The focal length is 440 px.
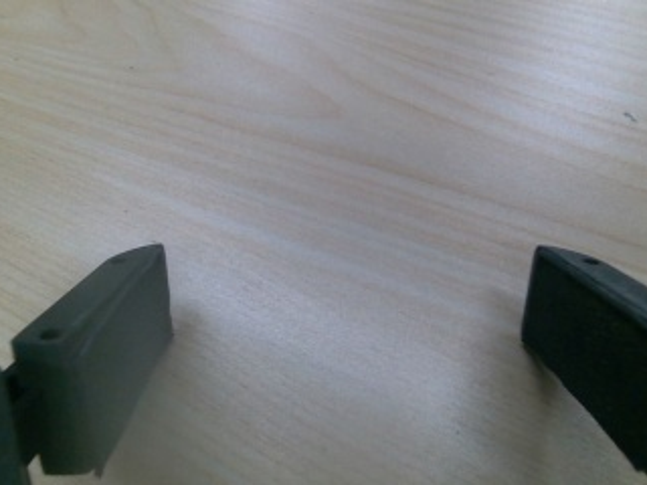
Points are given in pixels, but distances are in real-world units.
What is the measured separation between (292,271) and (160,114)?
0.224 ft

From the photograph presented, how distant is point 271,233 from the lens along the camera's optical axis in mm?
116

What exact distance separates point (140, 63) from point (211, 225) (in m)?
0.070

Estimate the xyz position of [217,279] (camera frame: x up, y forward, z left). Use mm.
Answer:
(-9, 109, 27)

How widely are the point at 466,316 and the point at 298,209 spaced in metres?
0.051

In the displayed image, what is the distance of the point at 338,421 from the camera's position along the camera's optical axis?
0.310ft

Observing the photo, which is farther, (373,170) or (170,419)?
(373,170)

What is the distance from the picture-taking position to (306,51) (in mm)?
150

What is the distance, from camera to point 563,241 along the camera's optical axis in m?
0.118

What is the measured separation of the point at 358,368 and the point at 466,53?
115mm

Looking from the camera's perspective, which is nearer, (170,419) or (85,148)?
(170,419)

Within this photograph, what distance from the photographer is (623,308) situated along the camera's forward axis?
0.065 meters

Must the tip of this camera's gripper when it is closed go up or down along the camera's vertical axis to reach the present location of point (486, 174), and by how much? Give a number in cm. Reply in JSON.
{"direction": "up", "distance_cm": 2.6}

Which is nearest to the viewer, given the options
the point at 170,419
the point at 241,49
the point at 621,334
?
the point at 621,334

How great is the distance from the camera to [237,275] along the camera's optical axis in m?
0.110

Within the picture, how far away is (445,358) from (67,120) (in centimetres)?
12.9

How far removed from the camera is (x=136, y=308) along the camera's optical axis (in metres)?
0.075

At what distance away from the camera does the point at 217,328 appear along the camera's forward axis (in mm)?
103

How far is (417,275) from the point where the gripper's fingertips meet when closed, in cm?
1.9

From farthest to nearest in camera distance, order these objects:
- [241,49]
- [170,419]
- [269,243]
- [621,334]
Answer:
[241,49]
[269,243]
[170,419]
[621,334]

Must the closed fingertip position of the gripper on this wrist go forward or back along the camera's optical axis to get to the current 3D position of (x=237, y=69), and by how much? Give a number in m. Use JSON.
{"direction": "forward", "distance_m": 0.033}

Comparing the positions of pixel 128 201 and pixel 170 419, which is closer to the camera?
pixel 170 419

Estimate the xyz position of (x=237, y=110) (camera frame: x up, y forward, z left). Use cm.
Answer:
(4.1, 13.6, 2.7)

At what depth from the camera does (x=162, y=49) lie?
149 mm

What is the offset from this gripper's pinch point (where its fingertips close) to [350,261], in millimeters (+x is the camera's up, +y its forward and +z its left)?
(2, 0, -2)

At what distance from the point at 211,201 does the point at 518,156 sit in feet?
0.295

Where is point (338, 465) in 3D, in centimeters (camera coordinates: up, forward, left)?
(-4.6, 9.0, -0.3)
